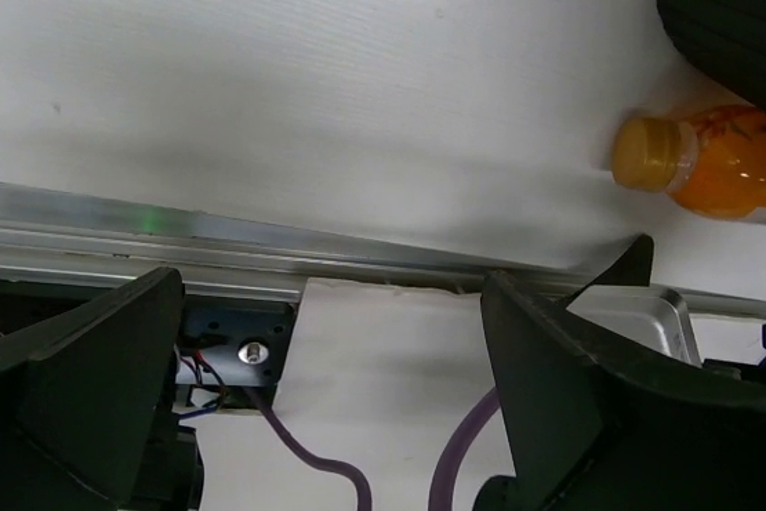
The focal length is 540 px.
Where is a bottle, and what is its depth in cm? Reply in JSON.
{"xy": [725, 160], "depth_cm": 27.1}
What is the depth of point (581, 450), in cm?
8.5
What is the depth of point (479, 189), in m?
0.317
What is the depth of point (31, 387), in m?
0.081
